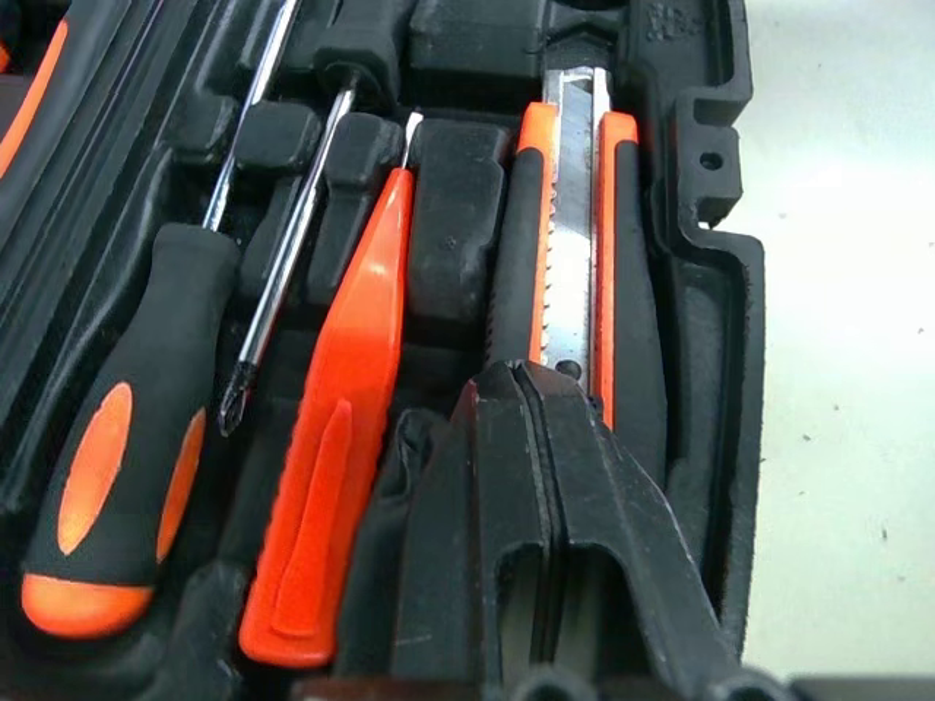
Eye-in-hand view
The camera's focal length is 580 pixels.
How much jaw opening does the orange-black handled screwdriver @ <119, 482> require? Answer in a sentence.
=> To grasp the orange-black handled screwdriver @ <119, 482>, the gripper must open about 22 mm.
wondering how long the orange-black handled screwdriver @ <119, 482> is
Answer in a sentence.
=> Measured end to end, the orange-black handled screwdriver @ <119, 482> is approximately 106 mm.
what is distance of the orange-black handled screwdriver @ <119, 482> to the camera
Answer in a sentence.
=> The orange-black handled screwdriver @ <119, 482> has a depth from the camera of 105 mm.
How far is the orange-black utility knife from the slim screwdriver @ <287, 278>? Answer in a sentence.
=> The 3D distance between the orange-black utility knife and the slim screwdriver @ <287, 278> comes to 63 mm.
